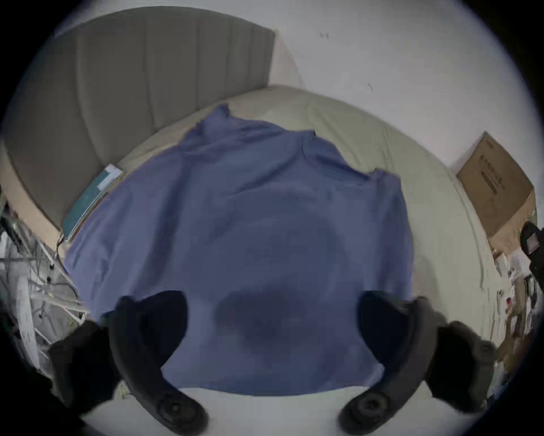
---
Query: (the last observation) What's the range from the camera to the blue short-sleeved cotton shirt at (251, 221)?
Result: 17.0 centimeters
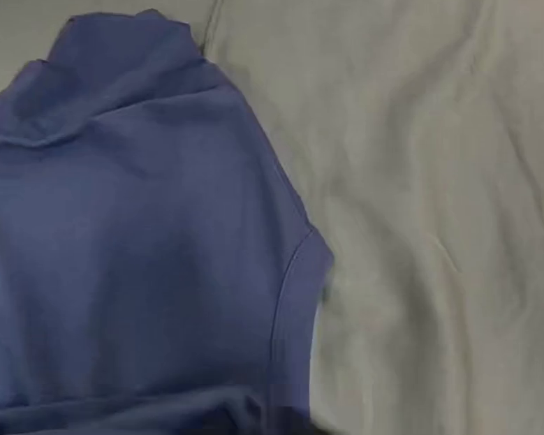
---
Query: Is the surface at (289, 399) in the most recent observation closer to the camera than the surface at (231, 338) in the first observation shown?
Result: no
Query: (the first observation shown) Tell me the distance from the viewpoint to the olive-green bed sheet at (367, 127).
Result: 48.7 centimeters
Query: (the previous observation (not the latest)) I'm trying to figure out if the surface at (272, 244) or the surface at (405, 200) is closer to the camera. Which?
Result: the surface at (272, 244)
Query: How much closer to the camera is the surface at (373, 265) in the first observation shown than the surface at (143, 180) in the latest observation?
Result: 6.6 centimeters
